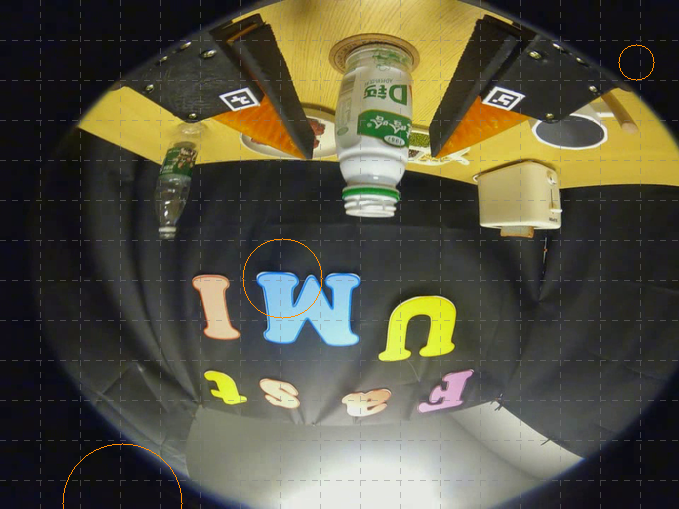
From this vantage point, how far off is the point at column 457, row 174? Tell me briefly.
About 58.5 cm from the camera.
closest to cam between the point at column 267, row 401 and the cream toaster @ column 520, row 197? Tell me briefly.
The cream toaster @ column 520, row 197, I think.
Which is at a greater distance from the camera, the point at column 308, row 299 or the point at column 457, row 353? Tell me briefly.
Probably the point at column 457, row 353.
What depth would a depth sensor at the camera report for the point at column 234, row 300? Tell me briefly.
It's about 74.3 cm away.
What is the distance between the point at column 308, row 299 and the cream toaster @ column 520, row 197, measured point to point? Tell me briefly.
I'd say 72.0 cm.
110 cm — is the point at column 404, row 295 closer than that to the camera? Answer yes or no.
yes
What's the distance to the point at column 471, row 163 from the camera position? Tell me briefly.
I'd say 47.2 cm.
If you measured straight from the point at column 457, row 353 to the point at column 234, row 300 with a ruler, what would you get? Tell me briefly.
Best guess: 97.8 cm.
